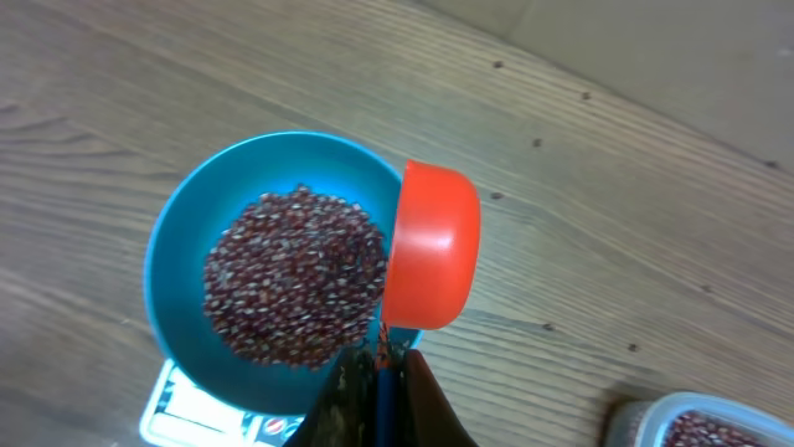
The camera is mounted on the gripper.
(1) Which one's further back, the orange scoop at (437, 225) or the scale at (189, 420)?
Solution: The scale is deeper.
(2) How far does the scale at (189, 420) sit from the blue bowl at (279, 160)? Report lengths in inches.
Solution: roughly 7.7 in
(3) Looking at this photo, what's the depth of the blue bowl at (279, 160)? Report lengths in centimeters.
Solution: Roughly 27.3 cm from the viewpoint.
